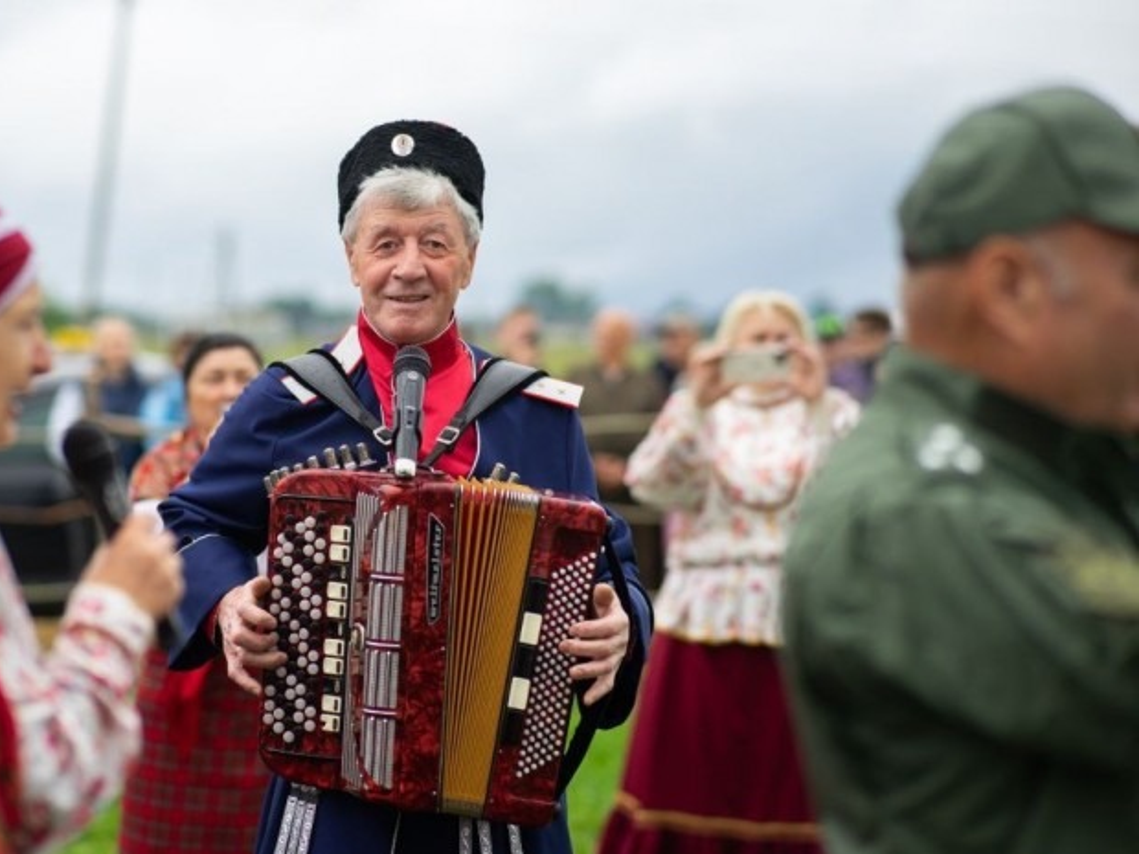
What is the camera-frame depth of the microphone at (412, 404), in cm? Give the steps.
Edges: (414, 345), (400, 477)
Real size parallel to the image plane ≈ 26.4 cm
Apparent size = √((414 − 400)² + (477 − 345)²) = 133 px
Focal length ≈ 2020 px
Distance = focal length × real size ÷ apparent size = 2020 × 26.4 ÷ 133 = 401.0 cm
